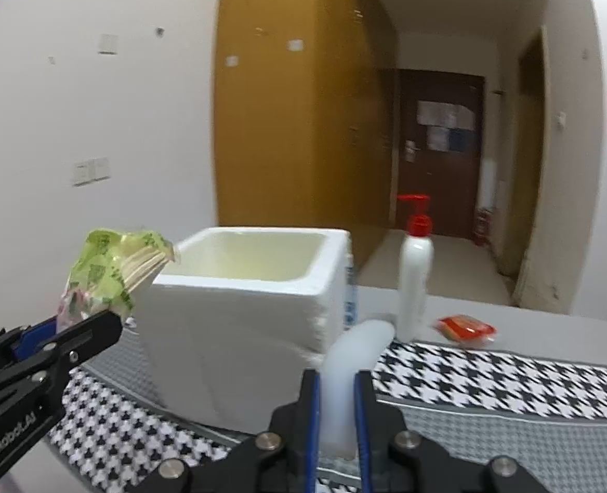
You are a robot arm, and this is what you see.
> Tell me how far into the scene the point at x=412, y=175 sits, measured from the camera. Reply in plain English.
About 12 feet from the camera.
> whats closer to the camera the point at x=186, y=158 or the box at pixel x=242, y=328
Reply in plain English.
The box at pixel x=242, y=328 is closest.
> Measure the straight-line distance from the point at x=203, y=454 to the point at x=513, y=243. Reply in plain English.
Around 9 feet, point to point.
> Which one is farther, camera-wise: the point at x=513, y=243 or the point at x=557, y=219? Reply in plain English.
The point at x=513, y=243 sits farther back.
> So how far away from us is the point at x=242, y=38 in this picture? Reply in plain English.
It's roughly 5 feet from the lens.
